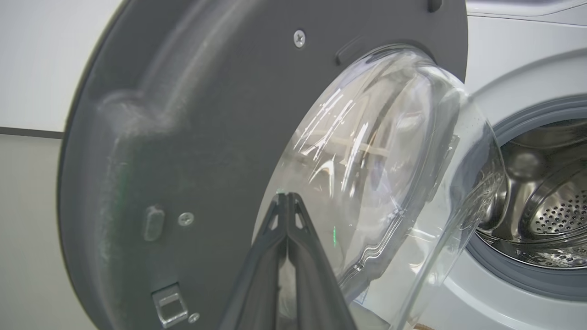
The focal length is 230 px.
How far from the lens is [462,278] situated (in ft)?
1.40

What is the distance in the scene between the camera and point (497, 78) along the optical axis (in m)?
0.32

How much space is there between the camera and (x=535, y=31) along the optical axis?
0.918 ft

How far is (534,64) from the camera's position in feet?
0.96

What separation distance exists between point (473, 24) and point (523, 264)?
16.35 inches

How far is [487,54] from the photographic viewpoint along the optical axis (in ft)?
1.04

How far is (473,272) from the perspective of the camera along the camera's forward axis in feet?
1.36

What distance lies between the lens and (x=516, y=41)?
294 millimetres

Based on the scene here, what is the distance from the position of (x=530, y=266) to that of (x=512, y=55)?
360mm

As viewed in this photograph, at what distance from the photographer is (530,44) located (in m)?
0.29

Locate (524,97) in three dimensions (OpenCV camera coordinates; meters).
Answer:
(0.340, -0.091, 0.315)

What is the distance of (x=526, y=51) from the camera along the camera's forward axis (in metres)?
0.29

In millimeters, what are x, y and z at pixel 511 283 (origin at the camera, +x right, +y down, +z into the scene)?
(393, 223, 384)

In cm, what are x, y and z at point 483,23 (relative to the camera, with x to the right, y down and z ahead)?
(27.6, -19.8, 31.0)
